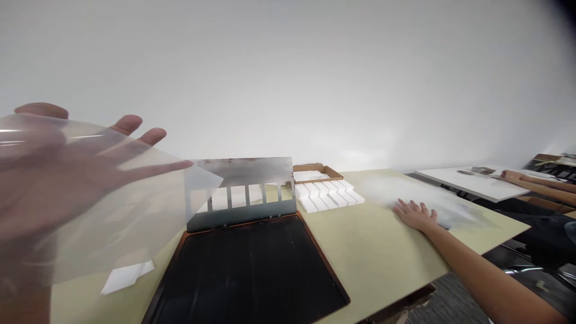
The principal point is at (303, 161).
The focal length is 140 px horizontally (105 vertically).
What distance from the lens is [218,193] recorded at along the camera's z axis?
0.38m

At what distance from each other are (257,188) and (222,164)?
184mm

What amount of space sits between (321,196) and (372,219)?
198 mm

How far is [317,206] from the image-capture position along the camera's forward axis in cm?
51.7

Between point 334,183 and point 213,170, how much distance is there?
0.47m

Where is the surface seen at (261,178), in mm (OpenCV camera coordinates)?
(-126, 69, 424)

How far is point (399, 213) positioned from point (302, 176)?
0.41 meters

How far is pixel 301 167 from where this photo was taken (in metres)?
0.74

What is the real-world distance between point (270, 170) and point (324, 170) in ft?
1.44

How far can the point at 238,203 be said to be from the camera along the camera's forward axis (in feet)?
1.31

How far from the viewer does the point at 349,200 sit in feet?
1.82

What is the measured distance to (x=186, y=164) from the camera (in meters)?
0.20

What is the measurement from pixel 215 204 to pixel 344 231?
0.38 metres

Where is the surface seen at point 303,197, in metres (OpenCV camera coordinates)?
(0.001, 0.184, 0.545)

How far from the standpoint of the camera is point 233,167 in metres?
0.40

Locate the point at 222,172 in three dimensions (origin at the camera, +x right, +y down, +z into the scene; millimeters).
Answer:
(-222, 40, 392)

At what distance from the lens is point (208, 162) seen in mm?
375

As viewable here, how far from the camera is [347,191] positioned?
0.60 meters
